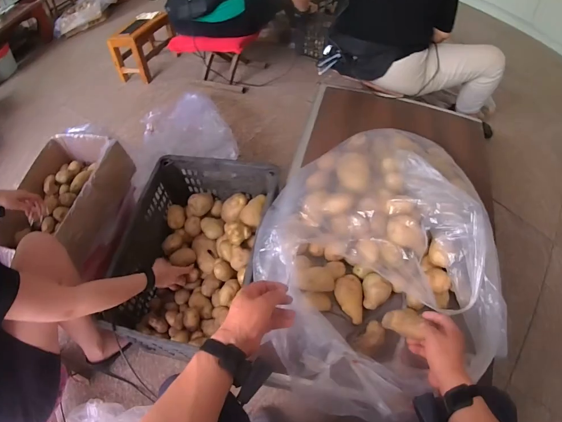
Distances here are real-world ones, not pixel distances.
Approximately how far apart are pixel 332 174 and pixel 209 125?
605 millimetres

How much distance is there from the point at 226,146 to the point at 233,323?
820 mm

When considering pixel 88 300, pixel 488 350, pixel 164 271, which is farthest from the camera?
pixel 164 271

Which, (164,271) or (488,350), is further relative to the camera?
(164,271)

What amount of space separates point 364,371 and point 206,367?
0.301m

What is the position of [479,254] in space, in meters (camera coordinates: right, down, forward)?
(0.386, 0.074, 0.603)

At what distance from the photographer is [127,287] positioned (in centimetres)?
70.9

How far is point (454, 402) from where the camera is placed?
0.404 meters

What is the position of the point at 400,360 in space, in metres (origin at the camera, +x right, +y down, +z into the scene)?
(0.234, 0.286, 0.610)

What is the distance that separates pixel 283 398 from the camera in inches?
33.34

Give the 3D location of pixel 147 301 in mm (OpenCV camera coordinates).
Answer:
(-375, 238, 906)

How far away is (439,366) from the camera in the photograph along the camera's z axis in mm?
461

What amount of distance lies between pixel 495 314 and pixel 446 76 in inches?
34.00

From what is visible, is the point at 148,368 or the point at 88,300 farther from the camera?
the point at 148,368

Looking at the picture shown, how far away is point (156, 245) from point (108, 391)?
0.467 metres

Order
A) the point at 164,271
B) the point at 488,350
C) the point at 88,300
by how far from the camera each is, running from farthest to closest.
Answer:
the point at 164,271 > the point at 88,300 > the point at 488,350

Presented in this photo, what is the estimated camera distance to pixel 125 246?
78.7cm

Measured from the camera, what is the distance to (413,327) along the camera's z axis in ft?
1.795

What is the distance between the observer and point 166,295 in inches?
37.04

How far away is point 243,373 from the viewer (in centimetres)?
45.4

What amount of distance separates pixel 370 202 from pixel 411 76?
24.60 inches

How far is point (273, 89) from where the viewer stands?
153.9cm

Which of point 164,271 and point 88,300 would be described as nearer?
point 88,300
